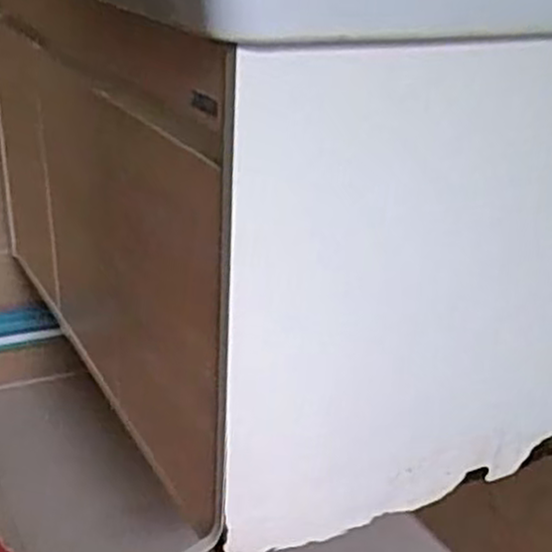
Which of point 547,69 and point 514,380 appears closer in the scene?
point 547,69

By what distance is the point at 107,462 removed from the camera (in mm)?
1228

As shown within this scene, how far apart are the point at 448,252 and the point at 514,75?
16.6 centimetres

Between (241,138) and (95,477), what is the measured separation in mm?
798

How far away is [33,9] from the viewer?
1103 millimetres

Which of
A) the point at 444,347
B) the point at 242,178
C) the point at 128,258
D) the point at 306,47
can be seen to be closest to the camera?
the point at 306,47

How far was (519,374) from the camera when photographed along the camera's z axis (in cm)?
82.0

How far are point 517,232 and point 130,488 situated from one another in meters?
0.733

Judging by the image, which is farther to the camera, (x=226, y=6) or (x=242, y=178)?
(x=242, y=178)

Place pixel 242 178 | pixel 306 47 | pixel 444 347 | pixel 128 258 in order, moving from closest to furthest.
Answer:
pixel 306 47
pixel 242 178
pixel 444 347
pixel 128 258

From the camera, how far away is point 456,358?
0.792 meters

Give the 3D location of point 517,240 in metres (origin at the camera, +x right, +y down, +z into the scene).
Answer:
(0.237, -0.031, 0.765)

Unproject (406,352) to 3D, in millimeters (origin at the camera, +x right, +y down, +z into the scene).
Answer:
(131, 79, 767)

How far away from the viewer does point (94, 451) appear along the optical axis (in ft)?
4.080

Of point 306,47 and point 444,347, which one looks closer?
point 306,47

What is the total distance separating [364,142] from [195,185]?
0.157m

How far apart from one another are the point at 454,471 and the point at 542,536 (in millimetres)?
222

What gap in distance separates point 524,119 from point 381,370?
26.3 cm

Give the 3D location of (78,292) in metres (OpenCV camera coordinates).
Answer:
(-0.263, 0.026, 1.035)

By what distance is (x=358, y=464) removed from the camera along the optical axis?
2.520ft

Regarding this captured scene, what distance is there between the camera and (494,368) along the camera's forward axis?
0.812 m

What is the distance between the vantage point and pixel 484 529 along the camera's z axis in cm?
98.4

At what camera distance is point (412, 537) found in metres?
1.028
